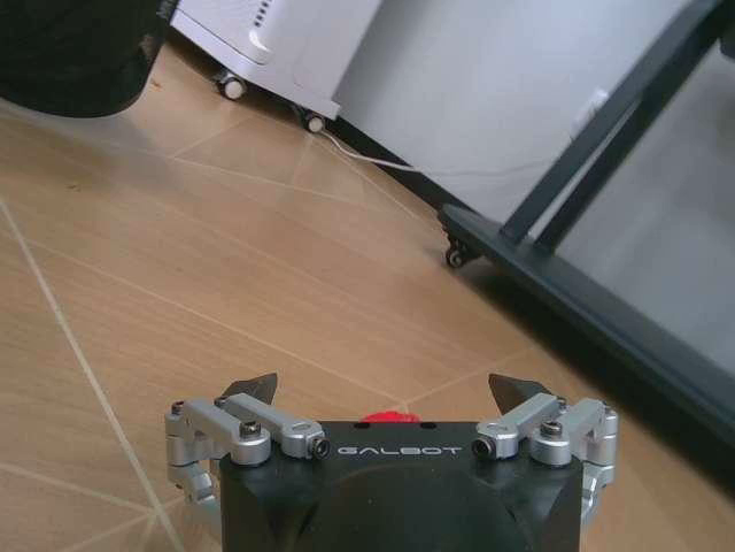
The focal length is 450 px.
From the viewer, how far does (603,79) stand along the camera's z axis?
1.006 metres

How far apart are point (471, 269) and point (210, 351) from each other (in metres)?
0.650

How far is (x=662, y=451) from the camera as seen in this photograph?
555mm

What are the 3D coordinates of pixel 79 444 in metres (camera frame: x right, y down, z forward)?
(-0.120, 0.070, 0.189)

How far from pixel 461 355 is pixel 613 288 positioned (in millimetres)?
680

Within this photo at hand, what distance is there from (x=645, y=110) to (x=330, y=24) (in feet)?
2.314

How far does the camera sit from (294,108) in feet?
4.285

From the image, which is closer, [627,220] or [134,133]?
[134,133]

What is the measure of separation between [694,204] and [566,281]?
1.317 feet

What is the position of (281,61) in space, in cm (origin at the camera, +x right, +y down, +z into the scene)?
(-18.4, -50.0, 102.5)

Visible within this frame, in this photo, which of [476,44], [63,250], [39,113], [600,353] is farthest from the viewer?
[476,44]

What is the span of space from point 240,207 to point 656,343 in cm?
64.9

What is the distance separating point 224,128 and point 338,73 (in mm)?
491

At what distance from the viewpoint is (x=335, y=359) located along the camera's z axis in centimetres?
34.7

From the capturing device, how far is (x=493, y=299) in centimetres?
75.1

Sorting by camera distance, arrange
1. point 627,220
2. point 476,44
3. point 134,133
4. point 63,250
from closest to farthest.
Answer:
point 63,250 < point 134,133 < point 627,220 < point 476,44

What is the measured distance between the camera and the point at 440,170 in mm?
1241

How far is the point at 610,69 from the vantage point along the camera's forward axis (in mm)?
997

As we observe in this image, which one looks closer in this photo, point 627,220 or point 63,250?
point 63,250

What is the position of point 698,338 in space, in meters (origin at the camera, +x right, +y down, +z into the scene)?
(0.680, 0.119, 0.900)

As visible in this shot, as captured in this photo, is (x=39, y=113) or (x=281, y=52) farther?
(x=281, y=52)

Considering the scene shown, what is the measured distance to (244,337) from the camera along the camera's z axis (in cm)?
31.1

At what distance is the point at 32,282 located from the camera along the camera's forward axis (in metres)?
0.252
